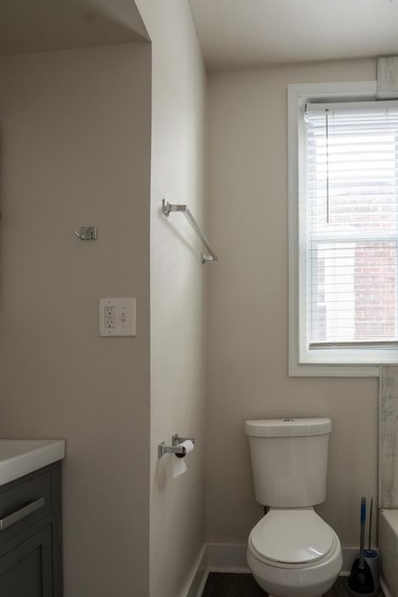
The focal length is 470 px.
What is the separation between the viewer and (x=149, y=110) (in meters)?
1.50

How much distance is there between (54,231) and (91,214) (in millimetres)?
136

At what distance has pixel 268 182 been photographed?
8.09ft

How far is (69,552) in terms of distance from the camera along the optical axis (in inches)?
54.8

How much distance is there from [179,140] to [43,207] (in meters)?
0.62

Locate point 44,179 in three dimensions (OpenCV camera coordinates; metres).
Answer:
(-0.49, -0.37, 1.54)

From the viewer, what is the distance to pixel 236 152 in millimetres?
2503

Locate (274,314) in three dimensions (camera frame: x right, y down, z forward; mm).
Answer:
(382, 86, 2380)

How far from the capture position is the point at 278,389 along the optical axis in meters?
2.33

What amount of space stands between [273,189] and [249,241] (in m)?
0.29

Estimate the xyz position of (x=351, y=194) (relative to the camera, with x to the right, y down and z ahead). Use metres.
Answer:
(0.78, -0.52, 2.45)

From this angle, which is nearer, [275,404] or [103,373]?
[103,373]

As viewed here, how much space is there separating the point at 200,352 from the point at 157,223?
0.88m

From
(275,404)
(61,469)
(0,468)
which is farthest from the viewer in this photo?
(275,404)

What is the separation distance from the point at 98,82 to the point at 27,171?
0.35 m

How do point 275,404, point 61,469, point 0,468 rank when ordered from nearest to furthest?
point 0,468
point 61,469
point 275,404

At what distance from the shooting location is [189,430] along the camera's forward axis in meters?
1.93

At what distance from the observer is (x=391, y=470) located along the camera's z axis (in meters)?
2.20

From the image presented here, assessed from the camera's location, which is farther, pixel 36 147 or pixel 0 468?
pixel 36 147

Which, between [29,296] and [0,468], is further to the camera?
[29,296]

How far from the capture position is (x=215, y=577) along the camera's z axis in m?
2.18

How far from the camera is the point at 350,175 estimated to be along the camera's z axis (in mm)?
2460

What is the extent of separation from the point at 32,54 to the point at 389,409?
2.05 metres
